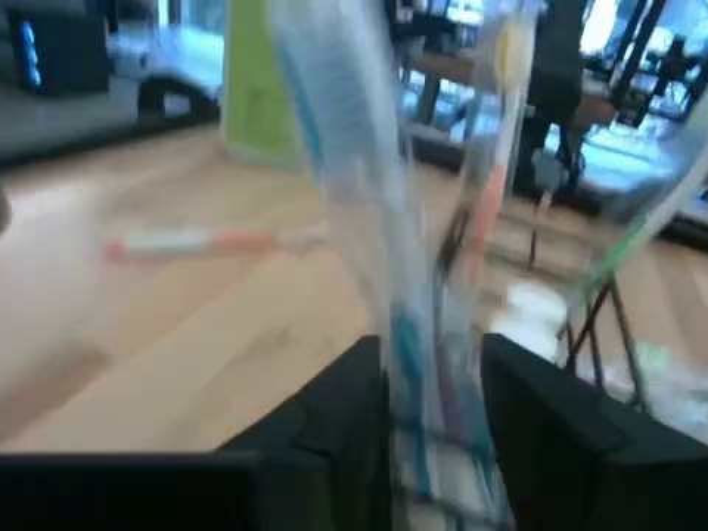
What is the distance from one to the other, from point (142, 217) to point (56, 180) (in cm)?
9.1

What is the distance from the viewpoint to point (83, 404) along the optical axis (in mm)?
223

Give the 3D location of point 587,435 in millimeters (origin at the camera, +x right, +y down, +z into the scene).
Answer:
(30, 22, 59)

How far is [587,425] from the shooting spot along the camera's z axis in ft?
0.202

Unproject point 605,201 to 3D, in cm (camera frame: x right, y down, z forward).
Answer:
(30.9, -7.9, 56.3)

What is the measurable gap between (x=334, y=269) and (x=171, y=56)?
181.00 inches

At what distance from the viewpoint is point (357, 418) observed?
69 millimetres

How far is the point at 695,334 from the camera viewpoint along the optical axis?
370mm

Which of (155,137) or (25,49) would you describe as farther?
(25,49)

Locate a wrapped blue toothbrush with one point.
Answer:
(397, 297)

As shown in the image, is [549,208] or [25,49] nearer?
[549,208]

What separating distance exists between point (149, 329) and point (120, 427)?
0.068 meters

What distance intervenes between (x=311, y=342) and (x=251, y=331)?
36mm

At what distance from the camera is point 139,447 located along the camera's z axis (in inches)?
8.20

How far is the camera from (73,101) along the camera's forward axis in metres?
3.318

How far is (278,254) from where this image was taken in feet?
1.202

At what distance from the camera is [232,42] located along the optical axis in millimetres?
469

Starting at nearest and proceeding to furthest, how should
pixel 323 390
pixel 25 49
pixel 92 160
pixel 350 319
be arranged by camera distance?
pixel 323 390 < pixel 350 319 < pixel 92 160 < pixel 25 49
